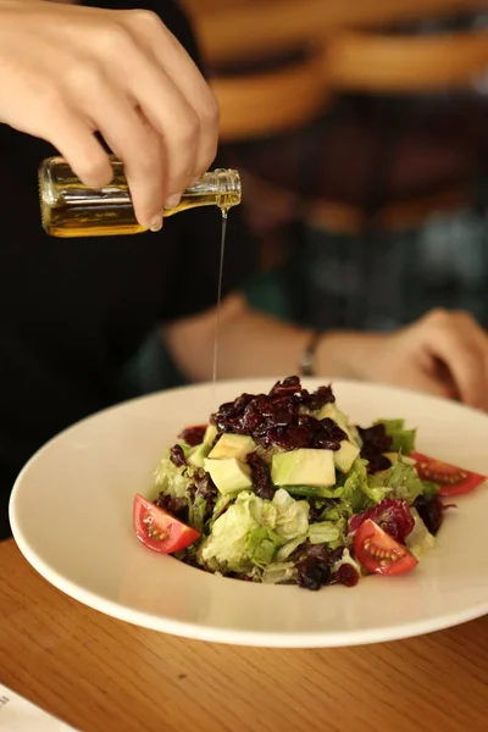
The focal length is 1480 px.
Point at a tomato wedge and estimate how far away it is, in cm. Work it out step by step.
Location: (445, 475)
Opposite edges: (410, 456), (476, 487)
Size in the image = √((476 - 410)² + (487 - 456)²) = 73 px
True size ≈ 4.4 cm
Distance = focal length · true size / size in the image = 1480 · 4.4 / 73 = 89.2 cm
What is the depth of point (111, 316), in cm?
120.7
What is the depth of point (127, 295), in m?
1.201
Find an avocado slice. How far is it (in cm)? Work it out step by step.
Location: (304, 467)
Opposite edges: (271, 469), (334, 467)
Size in the image = √((334 - 271)² + (469 - 467)²) = 63 px
True size ≈ 3.6 cm
Distance = focal length · true size / size in the image = 1480 · 3.6 / 63 = 84.6 cm
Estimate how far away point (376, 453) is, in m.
0.909
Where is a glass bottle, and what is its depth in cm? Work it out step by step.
Location: (115, 200)
Opposite edges: (42, 205), (239, 193)
Size in the image = √((239 - 42)² + (205 - 193)²) = 197 px
True size ≈ 10.9 cm
Distance = focal length · true size / size in the image = 1480 · 10.9 / 197 = 81.9 cm
